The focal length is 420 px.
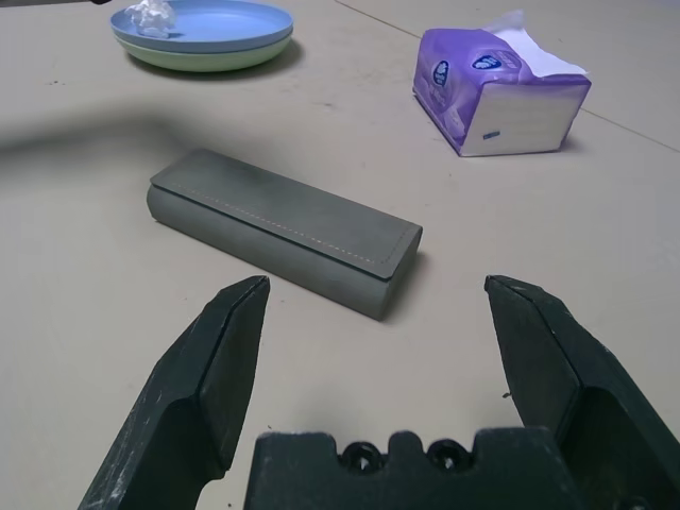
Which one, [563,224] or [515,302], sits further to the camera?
[563,224]

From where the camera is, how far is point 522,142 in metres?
0.336

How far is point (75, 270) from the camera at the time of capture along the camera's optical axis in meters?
0.214

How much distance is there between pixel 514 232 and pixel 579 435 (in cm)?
20.5

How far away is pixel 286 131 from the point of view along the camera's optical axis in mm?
344

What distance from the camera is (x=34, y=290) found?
0.203m

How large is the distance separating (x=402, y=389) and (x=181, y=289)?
0.118 metres

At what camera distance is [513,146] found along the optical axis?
1.104 feet

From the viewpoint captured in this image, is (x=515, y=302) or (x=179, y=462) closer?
(x=179, y=462)

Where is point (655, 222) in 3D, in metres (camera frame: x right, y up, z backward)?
(0.220, 0.022, -0.288)

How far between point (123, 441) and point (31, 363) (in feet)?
0.466

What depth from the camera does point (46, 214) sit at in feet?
0.804

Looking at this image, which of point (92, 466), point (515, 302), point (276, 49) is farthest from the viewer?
point (276, 49)

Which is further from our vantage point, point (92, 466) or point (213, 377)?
point (92, 466)

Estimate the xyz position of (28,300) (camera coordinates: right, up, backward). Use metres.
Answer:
(-0.147, -0.022, -0.198)

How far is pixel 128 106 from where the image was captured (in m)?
0.353

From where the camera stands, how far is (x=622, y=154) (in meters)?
0.357

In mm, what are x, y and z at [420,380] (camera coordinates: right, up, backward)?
(37, -56, -185)

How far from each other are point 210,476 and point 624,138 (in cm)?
43.9

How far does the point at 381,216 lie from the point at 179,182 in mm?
117

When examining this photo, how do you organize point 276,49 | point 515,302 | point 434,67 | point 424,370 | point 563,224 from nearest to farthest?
point 515,302 → point 424,370 → point 563,224 → point 434,67 → point 276,49

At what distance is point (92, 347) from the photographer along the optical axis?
0.597 feet

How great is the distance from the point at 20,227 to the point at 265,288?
0.649 feet
